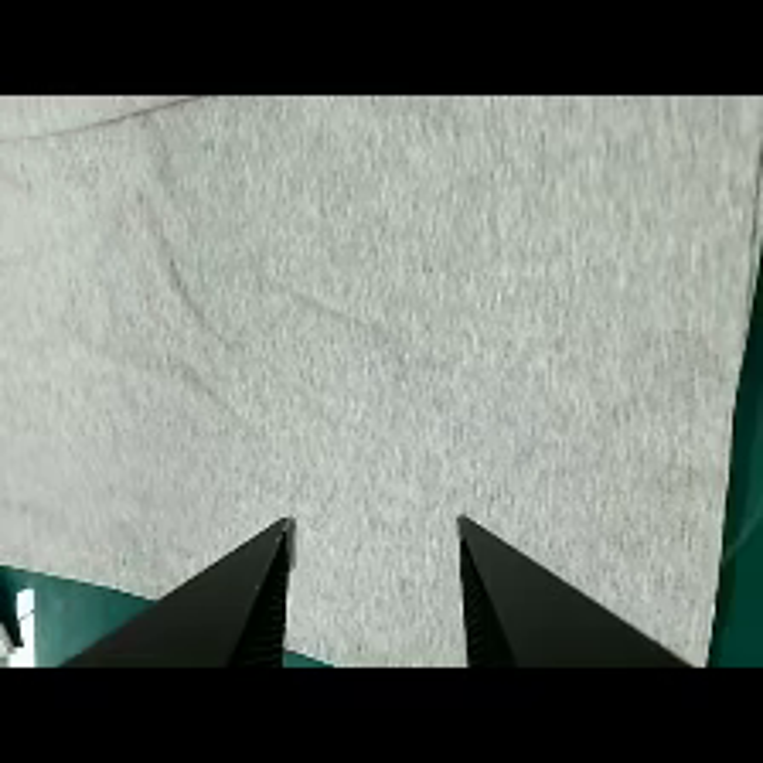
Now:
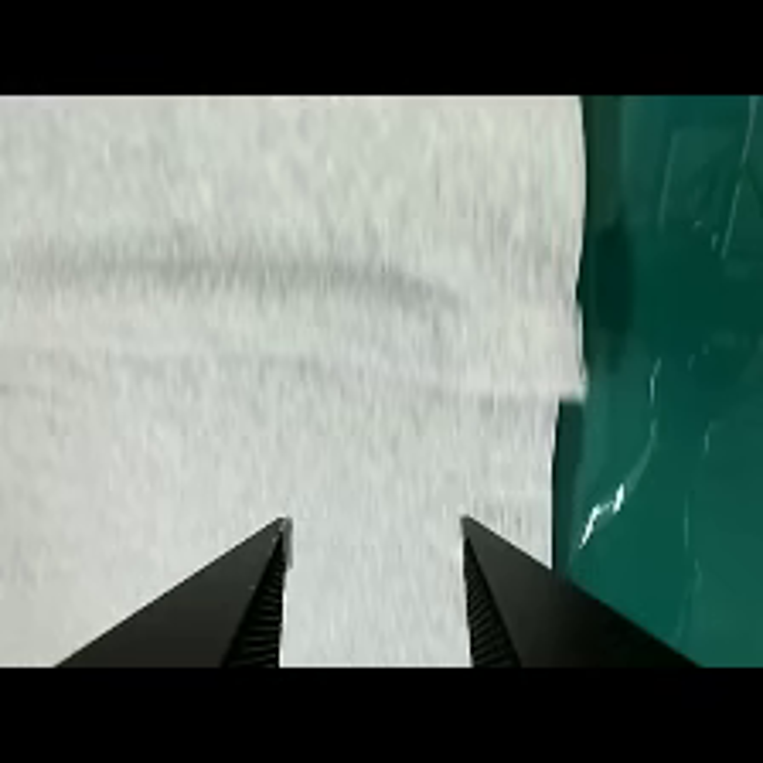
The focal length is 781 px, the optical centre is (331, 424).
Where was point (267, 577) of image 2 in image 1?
on the gripper
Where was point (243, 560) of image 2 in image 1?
on the gripper
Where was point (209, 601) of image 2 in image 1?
on the gripper
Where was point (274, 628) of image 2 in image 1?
on the gripper
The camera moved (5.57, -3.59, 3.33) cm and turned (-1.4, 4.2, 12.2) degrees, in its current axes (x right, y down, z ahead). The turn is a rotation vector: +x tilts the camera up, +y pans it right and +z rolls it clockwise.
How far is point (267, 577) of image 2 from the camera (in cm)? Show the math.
Same point in image 1: it moves with the camera, so can't triangulate
Estimated depth ≈ 14.3 cm
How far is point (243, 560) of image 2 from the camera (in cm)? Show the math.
Same point in image 1: it moves with the camera, so can't triangulate
Estimated depth ≈ 14.1 cm
